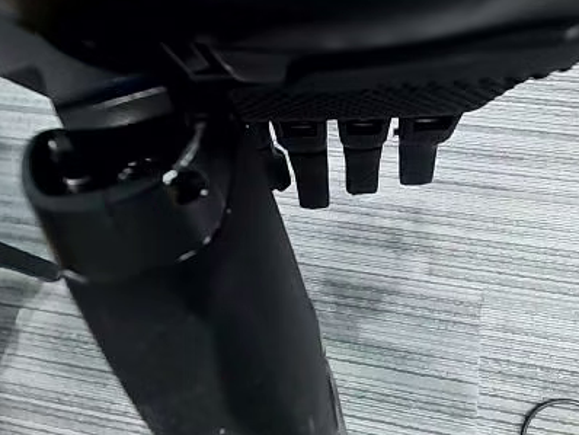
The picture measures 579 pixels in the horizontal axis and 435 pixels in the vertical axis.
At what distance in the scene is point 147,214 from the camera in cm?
6.8

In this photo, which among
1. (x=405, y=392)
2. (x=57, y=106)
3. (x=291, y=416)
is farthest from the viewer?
(x=405, y=392)

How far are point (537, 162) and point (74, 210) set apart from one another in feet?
2.147

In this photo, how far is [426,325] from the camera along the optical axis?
53.5 centimetres

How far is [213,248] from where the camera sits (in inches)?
3.05

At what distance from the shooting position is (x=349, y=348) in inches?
21.15

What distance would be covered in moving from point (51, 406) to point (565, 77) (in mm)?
842

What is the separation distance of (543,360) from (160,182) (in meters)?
0.568

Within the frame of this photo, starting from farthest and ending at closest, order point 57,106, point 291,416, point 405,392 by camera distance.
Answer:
1. point 405,392
2. point 291,416
3. point 57,106

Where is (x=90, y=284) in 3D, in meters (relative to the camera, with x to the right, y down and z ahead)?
(-0.033, 0.011, 0.074)

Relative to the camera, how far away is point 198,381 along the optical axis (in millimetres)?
87

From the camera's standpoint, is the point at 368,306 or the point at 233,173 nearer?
the point at 233,173

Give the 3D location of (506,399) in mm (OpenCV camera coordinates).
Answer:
(253, 211, 492)

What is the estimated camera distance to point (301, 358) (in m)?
0.101

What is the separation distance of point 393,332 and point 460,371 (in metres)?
0.089

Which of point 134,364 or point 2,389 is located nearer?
point 134,364

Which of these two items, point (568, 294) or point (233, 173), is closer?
point (233, 173)

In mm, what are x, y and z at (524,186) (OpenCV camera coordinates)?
(321, -42, 586)

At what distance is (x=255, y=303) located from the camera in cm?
8.8

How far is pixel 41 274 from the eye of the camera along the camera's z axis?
24.87 inches

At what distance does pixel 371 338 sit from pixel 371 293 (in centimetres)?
5.7

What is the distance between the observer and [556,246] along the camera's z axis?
0.550 m

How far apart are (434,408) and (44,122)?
72.6cm
